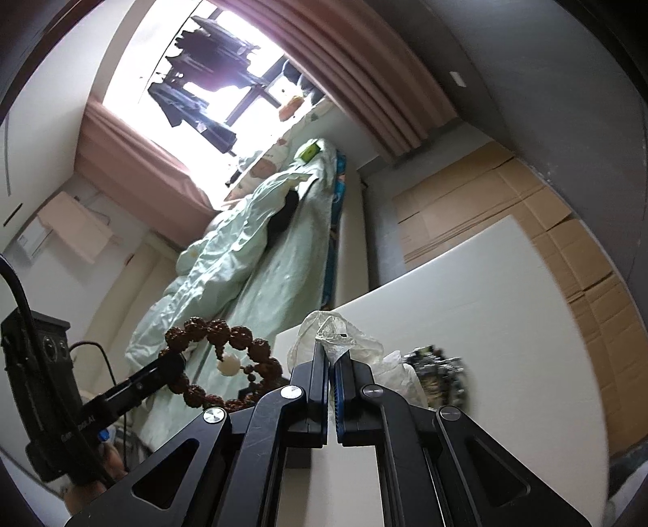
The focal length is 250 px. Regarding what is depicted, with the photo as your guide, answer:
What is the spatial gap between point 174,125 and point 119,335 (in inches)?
73.09

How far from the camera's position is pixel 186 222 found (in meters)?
1.938

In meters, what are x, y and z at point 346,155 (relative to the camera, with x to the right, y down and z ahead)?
(0.131, -0.843, 1.546)

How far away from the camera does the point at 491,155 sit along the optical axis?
2.872ft

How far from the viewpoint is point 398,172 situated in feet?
4.599

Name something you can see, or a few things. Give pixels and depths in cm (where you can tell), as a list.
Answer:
- table (486, 304): 20.7 cm
- crumpled white plastic bag (359, 337)
- bracelet (239, 337)

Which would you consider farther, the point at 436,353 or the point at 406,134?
the point at 406,134

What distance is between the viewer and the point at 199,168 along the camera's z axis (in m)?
1.897

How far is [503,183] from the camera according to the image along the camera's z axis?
0.757m

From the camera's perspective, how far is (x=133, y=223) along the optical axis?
6.651ft

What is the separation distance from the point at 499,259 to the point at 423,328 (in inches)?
4.45

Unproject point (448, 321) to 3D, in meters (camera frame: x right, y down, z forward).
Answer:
(0.124, 0.043, 0.232)

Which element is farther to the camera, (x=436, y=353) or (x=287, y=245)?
(x=287, y=245)

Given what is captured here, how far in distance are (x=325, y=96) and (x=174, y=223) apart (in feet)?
5.557

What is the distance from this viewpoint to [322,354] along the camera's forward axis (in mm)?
101

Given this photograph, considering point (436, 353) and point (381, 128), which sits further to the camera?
point (381, 128)

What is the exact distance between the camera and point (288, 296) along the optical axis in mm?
555

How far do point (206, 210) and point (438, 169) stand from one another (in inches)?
66.51
